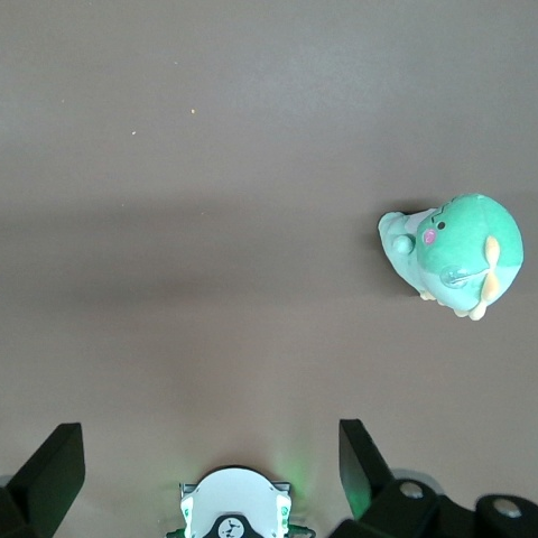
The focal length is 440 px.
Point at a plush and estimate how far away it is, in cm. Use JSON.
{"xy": [457, 251], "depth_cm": 43.6}
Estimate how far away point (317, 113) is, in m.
0.56
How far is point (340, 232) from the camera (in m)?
0.60
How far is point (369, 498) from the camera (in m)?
0.12
